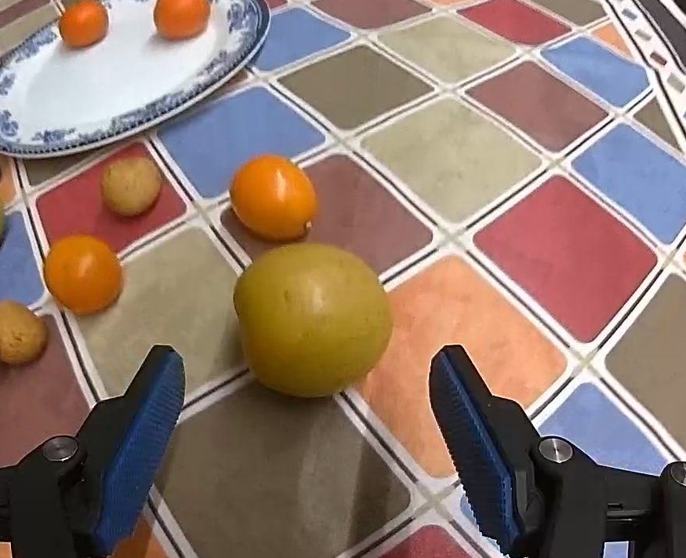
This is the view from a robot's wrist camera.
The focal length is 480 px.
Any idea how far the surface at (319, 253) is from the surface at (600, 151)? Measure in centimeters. Best guess: 18 centimeters.
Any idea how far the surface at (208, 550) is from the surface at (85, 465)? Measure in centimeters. Best guess: 8 centimeters.
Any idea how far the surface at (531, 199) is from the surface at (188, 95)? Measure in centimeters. Best guess: 18 centimeters.
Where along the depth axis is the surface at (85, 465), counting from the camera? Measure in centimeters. I'd estimate 8 centimeters.
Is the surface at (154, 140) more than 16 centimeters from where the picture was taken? yes
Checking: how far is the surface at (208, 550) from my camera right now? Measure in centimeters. The camera is 13 centimeters from the surface at (208, 550).
